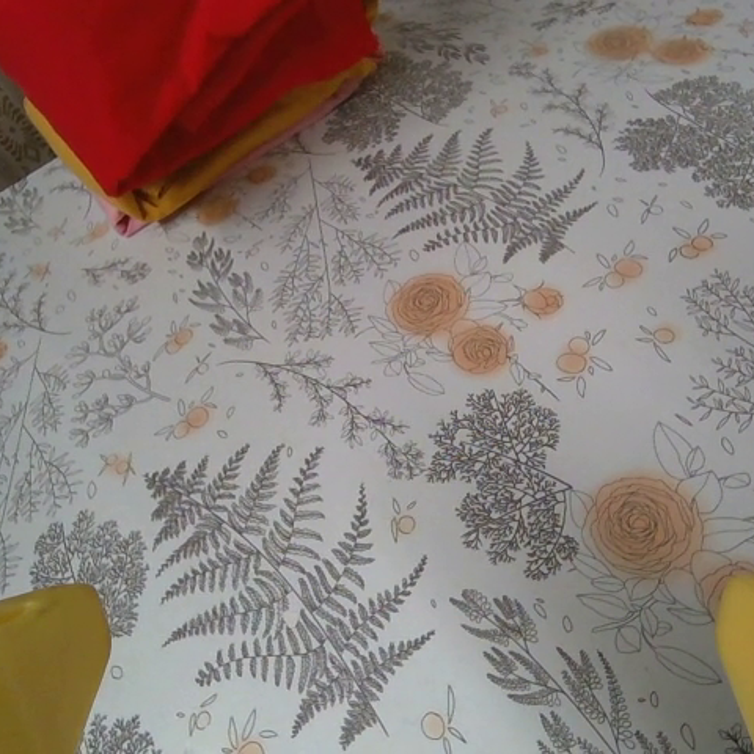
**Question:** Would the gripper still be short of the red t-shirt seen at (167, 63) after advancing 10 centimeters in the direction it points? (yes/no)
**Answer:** yes

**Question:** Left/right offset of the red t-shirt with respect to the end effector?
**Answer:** 11.5 centimeters to the left

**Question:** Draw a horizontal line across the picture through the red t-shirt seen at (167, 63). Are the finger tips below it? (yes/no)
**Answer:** yes

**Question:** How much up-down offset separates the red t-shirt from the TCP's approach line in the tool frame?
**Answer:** 8.5 centimeters up

